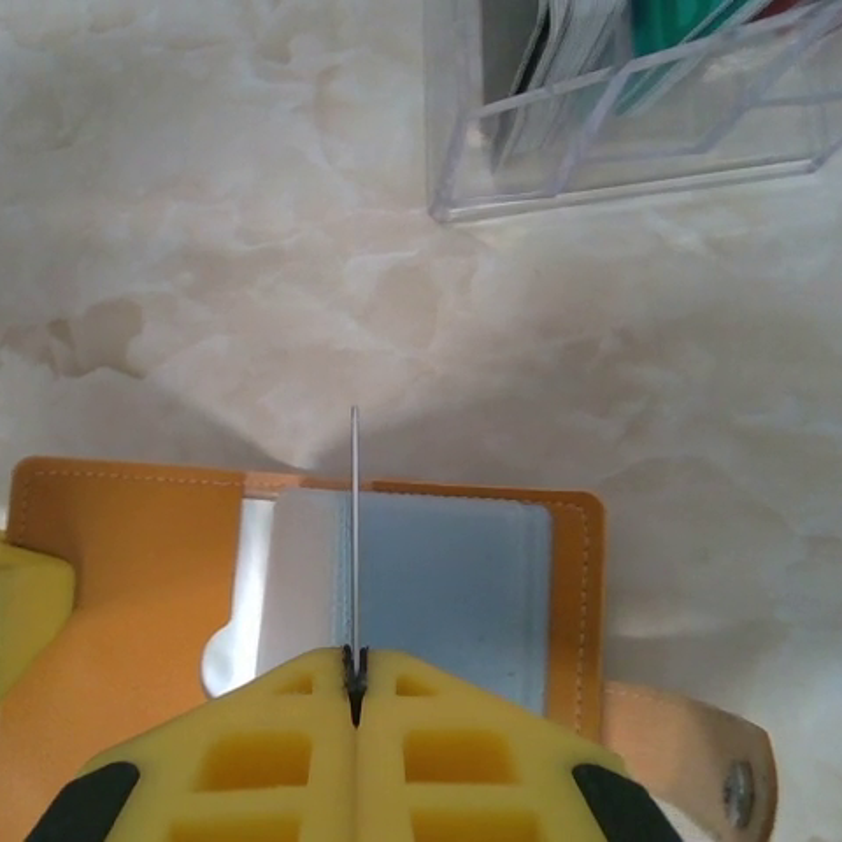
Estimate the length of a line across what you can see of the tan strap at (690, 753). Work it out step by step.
Physical size ≈ 2.2 cm
Opposite edges: (671, 801), (710, 706)
Size in pixels = √((710 - 671)² + (801 - 706)²) = 103 px
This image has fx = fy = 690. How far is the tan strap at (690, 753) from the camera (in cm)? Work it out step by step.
Distance = focal length × physical size / size in pixels = 690 × 2.2 / 103 = 14.7 cm
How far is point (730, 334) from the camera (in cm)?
16.5
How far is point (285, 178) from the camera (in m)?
0.213
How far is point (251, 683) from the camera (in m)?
0.080
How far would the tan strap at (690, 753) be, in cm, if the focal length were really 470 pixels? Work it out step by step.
Distance = focal length × physical size / size in pixels = 470 × 2.2 / 103 = 10.0 cm
